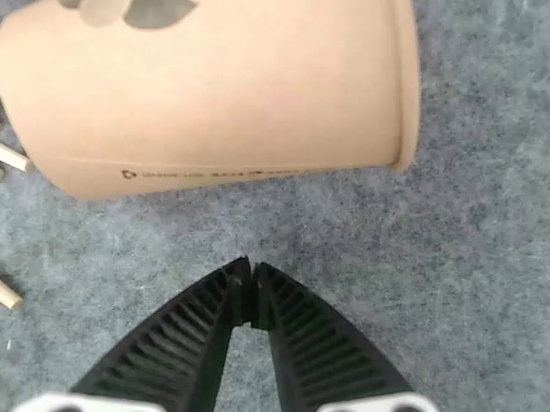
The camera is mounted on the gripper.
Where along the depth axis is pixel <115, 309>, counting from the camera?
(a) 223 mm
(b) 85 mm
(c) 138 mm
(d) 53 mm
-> c
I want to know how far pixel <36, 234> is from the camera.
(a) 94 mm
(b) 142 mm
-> b
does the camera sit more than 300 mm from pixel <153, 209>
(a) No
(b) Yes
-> a
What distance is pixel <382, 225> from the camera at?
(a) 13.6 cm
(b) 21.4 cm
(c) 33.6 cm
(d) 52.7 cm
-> a
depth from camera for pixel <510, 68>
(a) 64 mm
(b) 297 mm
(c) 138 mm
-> c
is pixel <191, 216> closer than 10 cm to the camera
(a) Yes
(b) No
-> b
